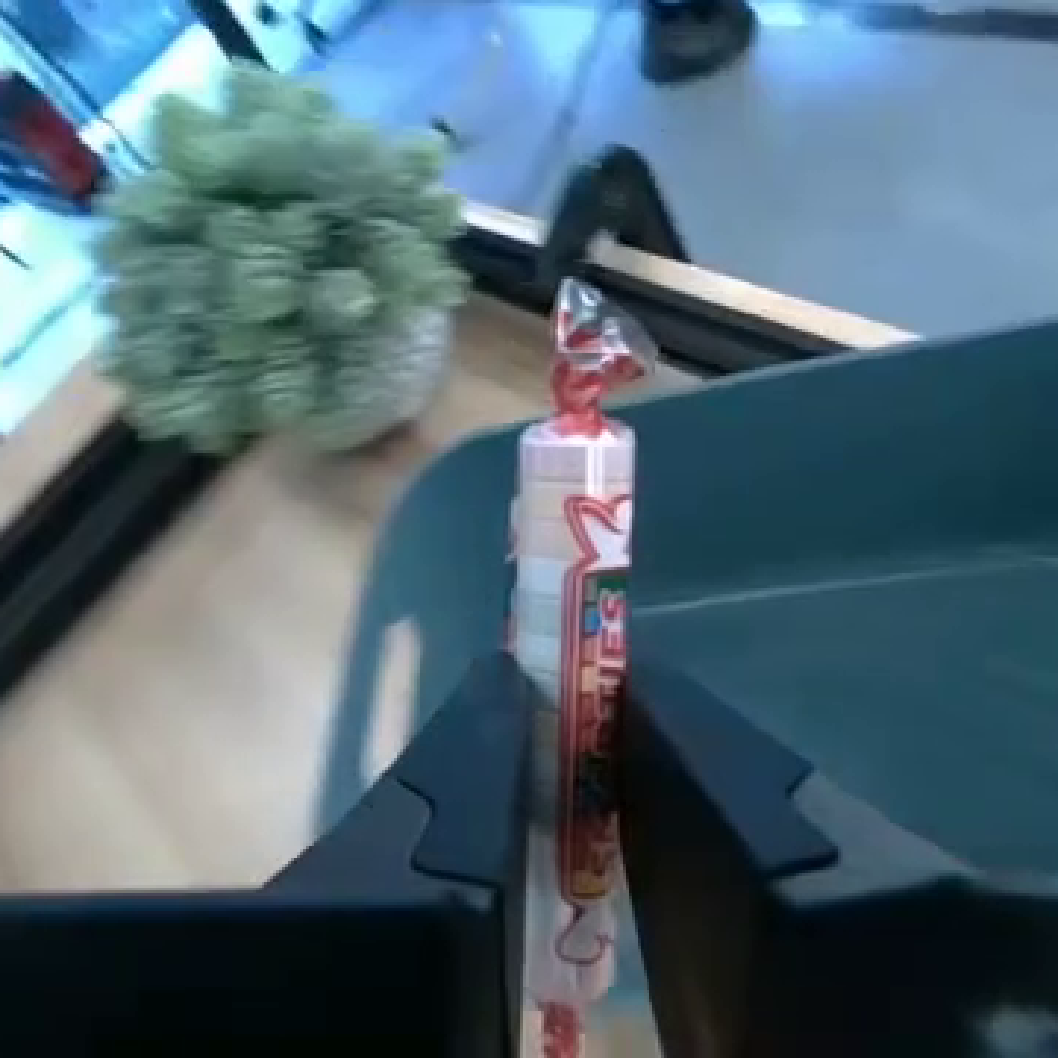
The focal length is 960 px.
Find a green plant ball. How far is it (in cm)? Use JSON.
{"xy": [271, 257], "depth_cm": 31.1}
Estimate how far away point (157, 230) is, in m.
0.328
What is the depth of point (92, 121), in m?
2.748
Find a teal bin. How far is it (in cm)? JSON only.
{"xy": [1056, 559], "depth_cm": 25.5}
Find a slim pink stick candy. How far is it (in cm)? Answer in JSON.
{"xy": [568, 636], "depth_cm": 9.7}
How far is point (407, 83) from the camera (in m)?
2.445
